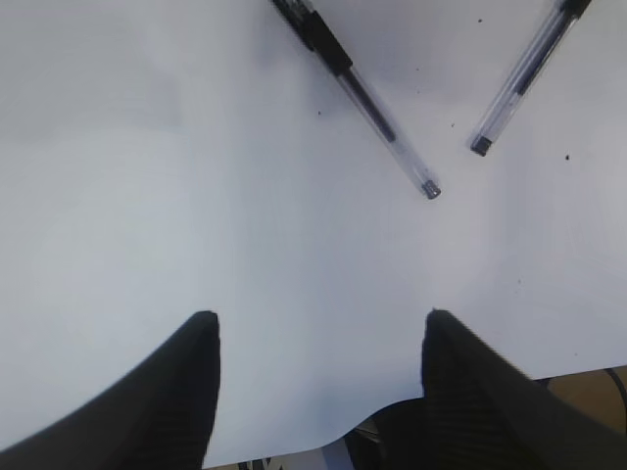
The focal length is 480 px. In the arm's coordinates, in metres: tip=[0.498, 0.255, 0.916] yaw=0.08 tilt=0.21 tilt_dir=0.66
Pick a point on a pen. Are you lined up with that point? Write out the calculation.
Pen: at (530, 64)
Going straight down, the gripper lands at: (272, 213)
Gap right in the image ≈ 0.137 m
Gap up in the image ≈ 0.076 m
Image right, in the arm's axes = (cos(yaw), sin(yaw)) = (cos(0.08), sin(0.08)) = (0.997, 0.080)
Image up, in the arm's axes = (-sin(yaw), cos(yaw)) = (-0.080, 0.997)
Move = gap right * image right + gap up * image up = 0.137 * (0.997, 0.080) + 0.076 * (-0.080, 0.997) = (0.131, 0.087) m
Goal = tip + move = (0.498, 0.255) + (0.131, 0.087) = (0.629, 0.342) m
Length of the move = sqrt(0.131^2 + 0.087^2) = 0.157 m
Lined up (within 0.02 m)? 0.157 >= 0.02, so no
